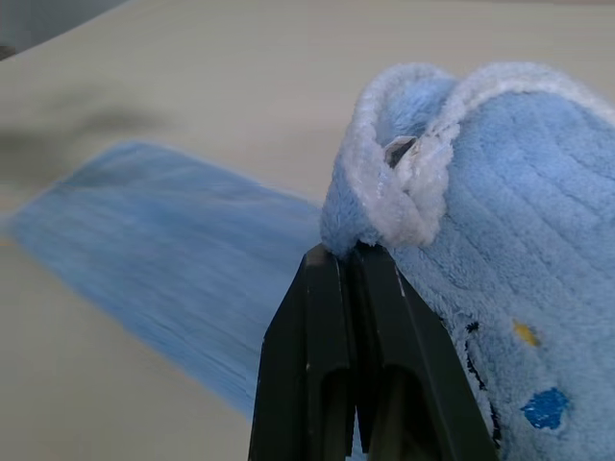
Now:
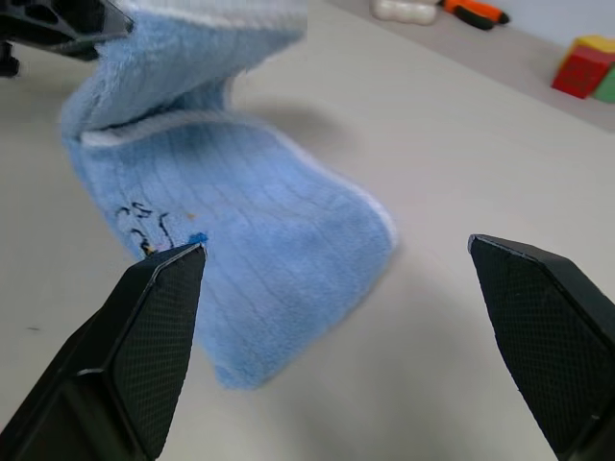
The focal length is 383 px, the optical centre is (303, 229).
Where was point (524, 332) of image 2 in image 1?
on the gripper
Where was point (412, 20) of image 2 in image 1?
out of view
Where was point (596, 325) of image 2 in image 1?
on the gripper
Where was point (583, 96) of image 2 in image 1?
out of view
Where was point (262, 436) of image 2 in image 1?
out of view
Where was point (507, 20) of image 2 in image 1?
out of view
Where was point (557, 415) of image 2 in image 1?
on the gripper
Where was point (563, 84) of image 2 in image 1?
out of view
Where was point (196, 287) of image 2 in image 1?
on the gripper
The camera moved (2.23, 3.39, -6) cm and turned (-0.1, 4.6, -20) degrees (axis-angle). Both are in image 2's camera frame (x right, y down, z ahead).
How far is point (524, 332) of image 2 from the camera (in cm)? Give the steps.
Same point in image 1: it moves with the camera, so can't triangulate
Depth ≈ 7.7 cm
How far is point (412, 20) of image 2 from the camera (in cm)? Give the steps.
Same point in image 1: out of view, so can't triangulate
Depth ≈ 51.7 cm
